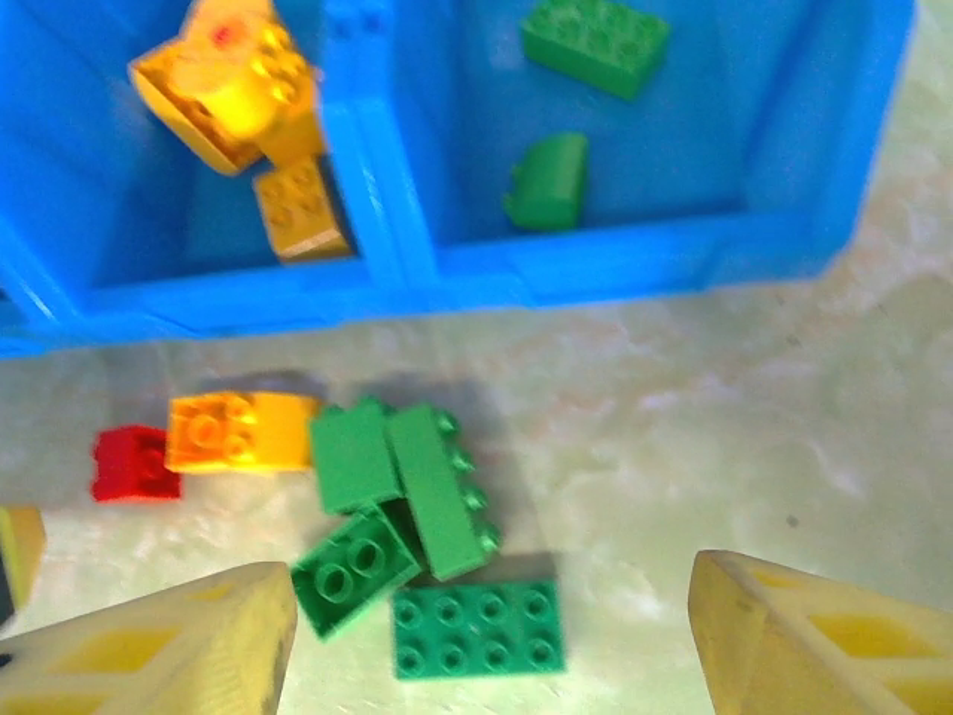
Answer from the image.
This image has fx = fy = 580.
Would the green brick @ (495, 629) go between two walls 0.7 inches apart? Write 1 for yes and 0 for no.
0
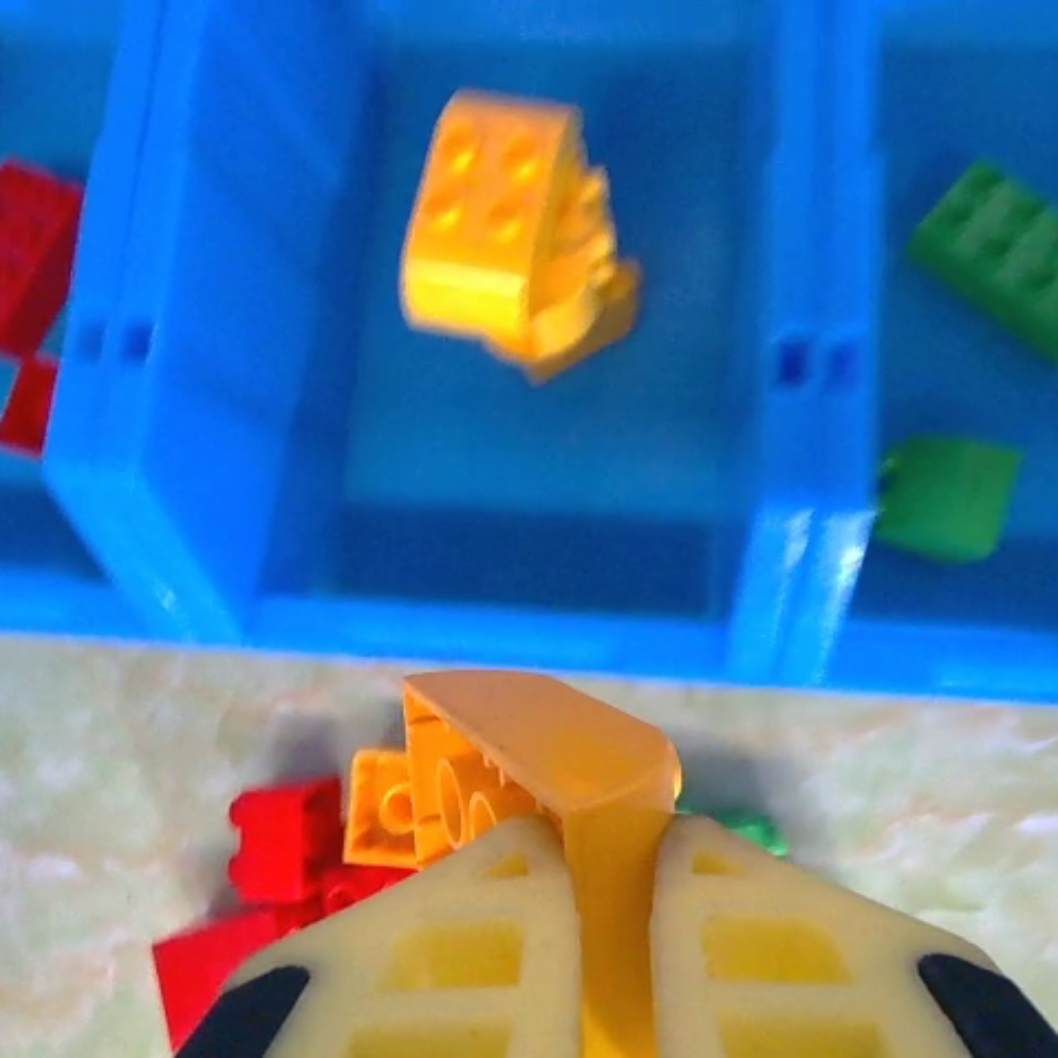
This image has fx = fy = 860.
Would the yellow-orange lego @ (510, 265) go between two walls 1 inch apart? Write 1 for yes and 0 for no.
0
